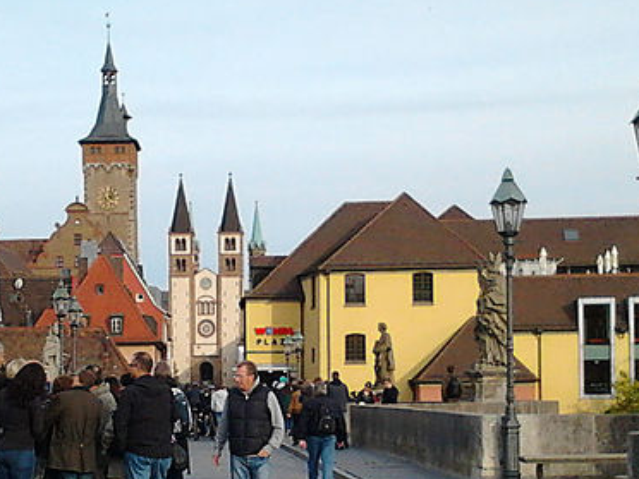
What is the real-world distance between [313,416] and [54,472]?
24.5 ft

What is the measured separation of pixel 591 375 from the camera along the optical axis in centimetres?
6634

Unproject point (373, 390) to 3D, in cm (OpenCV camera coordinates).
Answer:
(204, 572, 5550)

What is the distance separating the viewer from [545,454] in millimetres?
22067

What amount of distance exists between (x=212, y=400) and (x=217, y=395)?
69cm

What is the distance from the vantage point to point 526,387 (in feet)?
212

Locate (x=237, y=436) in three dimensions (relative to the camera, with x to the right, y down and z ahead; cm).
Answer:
(-84, 205, 1510)

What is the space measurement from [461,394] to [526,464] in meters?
31.1

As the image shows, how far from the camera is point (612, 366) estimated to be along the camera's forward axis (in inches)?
2511

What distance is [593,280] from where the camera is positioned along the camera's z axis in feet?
223

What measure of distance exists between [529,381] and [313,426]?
1743 inches

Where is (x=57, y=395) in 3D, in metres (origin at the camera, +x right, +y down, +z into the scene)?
(-2.50, 1.49, 13.84)

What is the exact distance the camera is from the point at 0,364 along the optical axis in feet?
49.9

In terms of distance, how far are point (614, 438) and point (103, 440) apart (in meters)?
10.7

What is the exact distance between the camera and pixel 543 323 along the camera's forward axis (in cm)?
6615

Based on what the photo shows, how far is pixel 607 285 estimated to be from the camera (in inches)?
2662

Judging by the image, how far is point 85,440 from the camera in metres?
13.6
